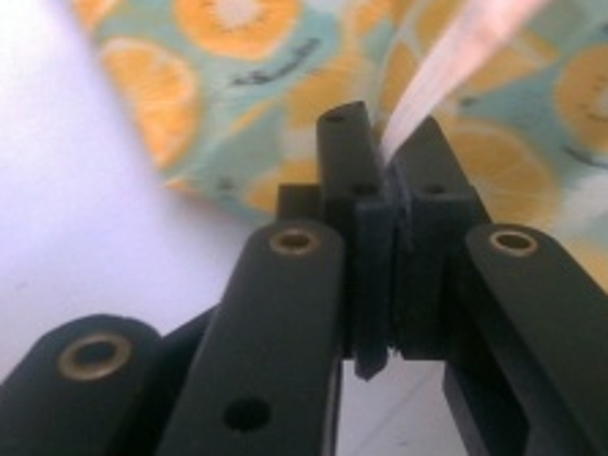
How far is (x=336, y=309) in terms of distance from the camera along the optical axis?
0.070m

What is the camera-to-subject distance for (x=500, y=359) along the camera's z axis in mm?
69

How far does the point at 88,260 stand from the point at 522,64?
16.3cm

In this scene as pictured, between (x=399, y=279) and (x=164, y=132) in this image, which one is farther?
(x=164, y=132)

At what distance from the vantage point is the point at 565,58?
208 mm

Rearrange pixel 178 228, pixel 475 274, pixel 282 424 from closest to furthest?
pixel 282 424
pixel 475 274
pixel 178 228

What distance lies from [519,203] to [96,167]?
141mm

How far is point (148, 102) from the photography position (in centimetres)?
20.3

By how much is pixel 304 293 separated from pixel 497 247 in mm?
28

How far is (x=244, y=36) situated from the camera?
0.681 ft

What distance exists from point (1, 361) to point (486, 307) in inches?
6.29

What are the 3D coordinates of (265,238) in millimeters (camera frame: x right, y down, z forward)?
(-5, 1, 83)

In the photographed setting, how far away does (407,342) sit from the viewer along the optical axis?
9.2cm

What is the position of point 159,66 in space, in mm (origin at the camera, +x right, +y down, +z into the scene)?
(-50, -56, 205)

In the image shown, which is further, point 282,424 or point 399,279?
point 399,279

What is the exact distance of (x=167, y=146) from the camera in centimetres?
20.0

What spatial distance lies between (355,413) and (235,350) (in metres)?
0.125

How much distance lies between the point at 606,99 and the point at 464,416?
0.531 feet

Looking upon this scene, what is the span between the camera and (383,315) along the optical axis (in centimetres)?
9.1

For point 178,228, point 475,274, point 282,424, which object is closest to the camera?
point 282,424

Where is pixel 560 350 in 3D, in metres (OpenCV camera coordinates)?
(0.027, 0.013, 0.061)

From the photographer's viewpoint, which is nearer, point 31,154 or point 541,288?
point 541,288

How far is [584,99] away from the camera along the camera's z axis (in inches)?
8.00
